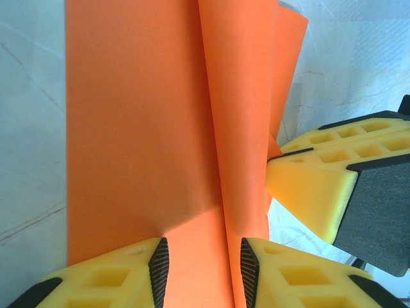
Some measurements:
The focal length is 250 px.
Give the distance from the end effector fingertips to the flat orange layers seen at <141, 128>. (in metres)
0.051m.
